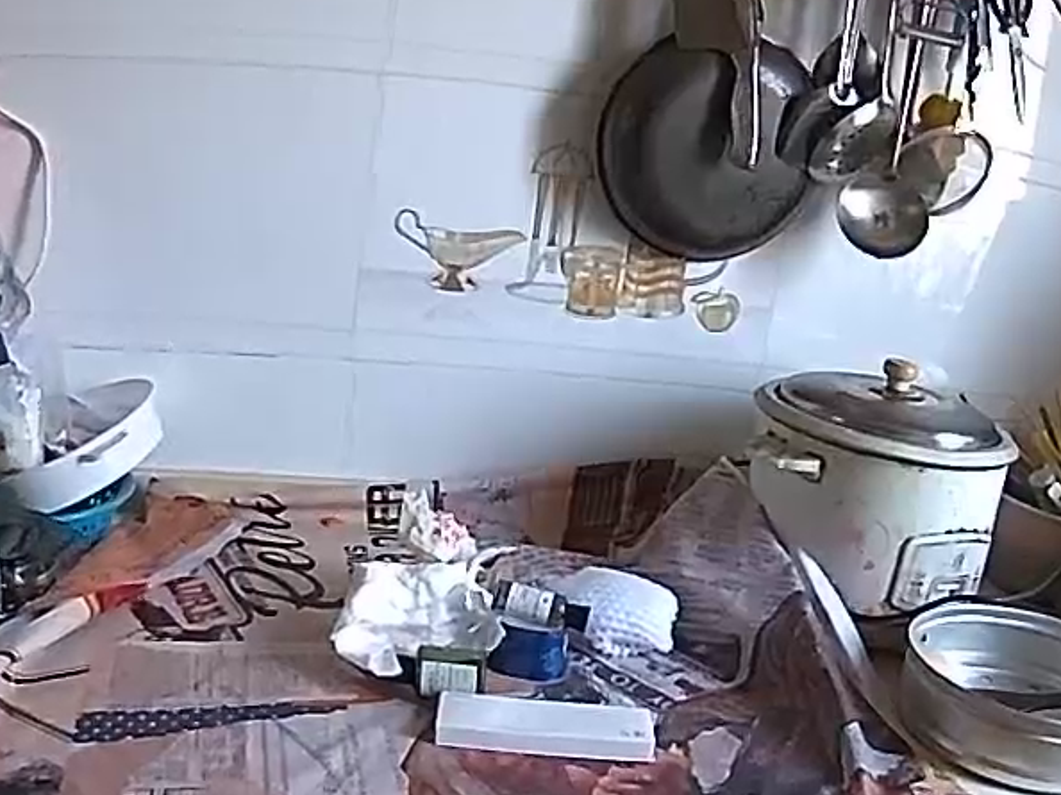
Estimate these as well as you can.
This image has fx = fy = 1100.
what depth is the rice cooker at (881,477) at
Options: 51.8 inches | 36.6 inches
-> 36.6 inches
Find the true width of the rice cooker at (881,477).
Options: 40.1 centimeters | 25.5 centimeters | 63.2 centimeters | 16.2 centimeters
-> 25.5 centimeters
